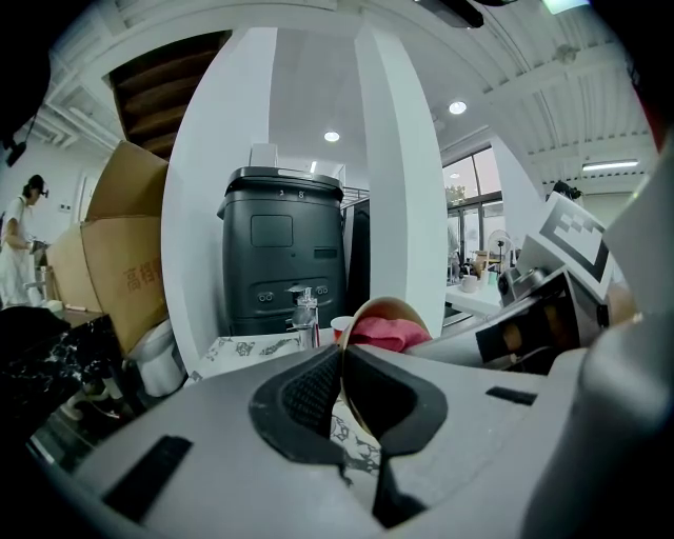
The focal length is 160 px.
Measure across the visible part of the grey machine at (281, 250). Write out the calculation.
Actual size ≈ 50.4 cm
Edge pixels: (223, 252), (342, 248)
Size in the image = √((342 - 223)² + (252 - 248)²) = 119 px
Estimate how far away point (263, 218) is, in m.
0.552
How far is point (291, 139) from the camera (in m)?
3.694
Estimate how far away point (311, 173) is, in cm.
56.8
